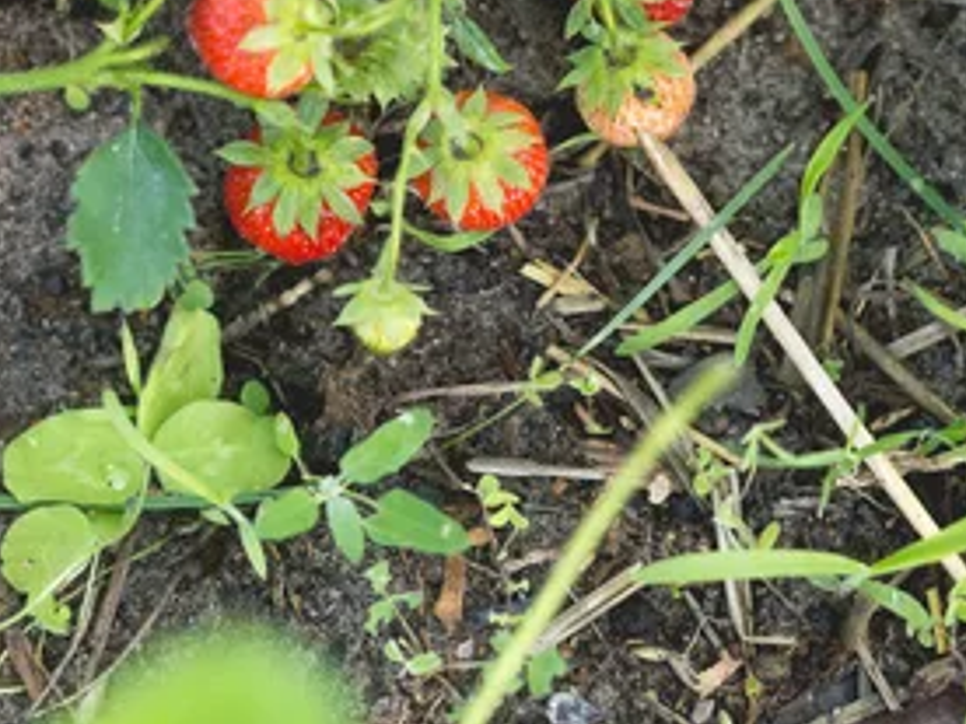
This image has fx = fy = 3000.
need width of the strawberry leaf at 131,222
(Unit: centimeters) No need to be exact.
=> 2 centimeters
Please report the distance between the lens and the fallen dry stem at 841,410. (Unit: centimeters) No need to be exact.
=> 58 centimeters
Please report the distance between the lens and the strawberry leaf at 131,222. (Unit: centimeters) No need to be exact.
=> 55 centimeters
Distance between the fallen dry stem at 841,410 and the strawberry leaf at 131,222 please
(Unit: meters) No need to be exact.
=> 0.14 meters
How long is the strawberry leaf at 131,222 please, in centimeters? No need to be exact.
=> 3 centimeters
